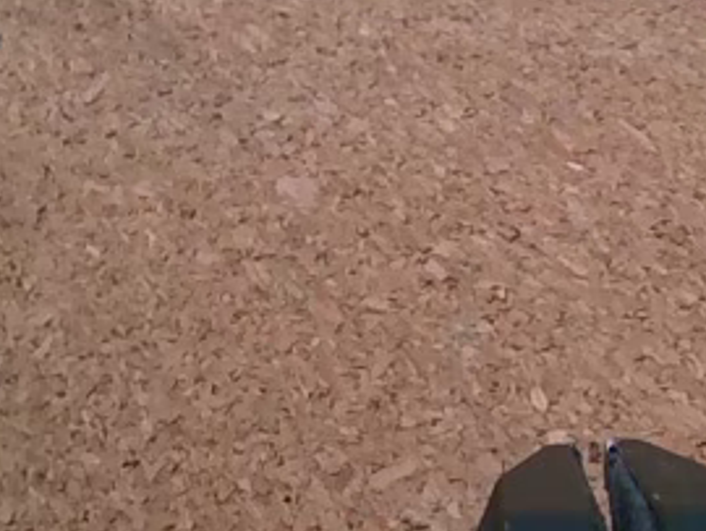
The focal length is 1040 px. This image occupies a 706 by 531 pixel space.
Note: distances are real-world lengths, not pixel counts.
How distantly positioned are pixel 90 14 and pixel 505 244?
0.267 feet

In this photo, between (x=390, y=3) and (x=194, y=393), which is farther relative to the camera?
(x=390, y=3)

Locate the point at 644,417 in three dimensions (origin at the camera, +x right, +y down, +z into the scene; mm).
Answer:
(34, 18, 116)

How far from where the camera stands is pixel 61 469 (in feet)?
0.381

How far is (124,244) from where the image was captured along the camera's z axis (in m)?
0.140

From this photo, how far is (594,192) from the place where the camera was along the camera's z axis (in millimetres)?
143

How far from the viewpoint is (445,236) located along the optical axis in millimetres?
138

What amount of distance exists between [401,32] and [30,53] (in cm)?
5.7

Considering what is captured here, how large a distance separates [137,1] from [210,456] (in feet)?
0.295

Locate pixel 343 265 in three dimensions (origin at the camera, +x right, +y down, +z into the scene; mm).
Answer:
(-1, 0, 135)

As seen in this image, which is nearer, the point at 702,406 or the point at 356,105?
the point at 702,406

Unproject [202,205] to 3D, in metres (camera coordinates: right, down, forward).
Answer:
(-0.020, -0.008, 0.144)

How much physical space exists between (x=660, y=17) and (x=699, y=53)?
11 mm

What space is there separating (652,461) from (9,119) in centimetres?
10.9

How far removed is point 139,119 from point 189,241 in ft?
0.088

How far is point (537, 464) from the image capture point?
3.52 inches

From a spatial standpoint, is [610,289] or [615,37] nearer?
[610,289]

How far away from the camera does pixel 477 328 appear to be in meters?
0.127

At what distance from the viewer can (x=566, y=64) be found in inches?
6.40

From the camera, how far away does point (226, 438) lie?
11.8 cm

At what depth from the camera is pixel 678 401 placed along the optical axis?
0.118 m
